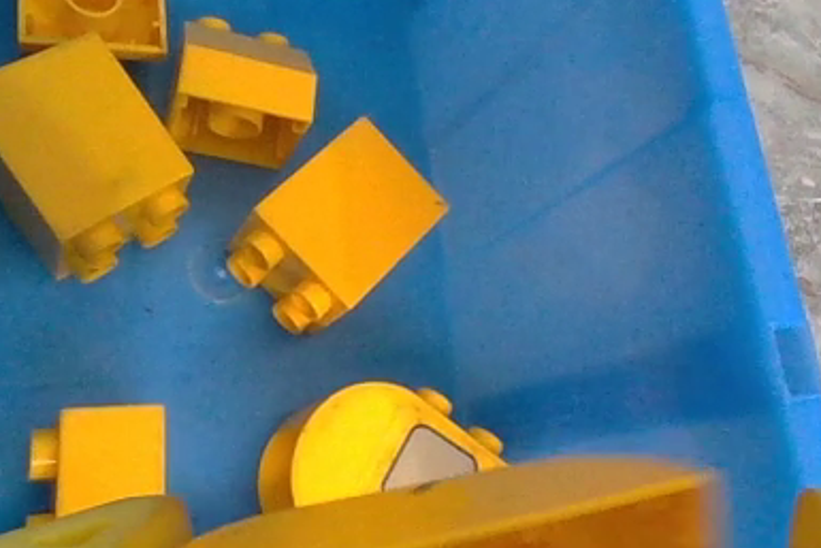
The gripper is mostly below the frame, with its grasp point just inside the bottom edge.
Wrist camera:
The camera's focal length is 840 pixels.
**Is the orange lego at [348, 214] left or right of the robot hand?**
Left

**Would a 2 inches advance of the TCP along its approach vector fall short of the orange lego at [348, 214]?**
Yep

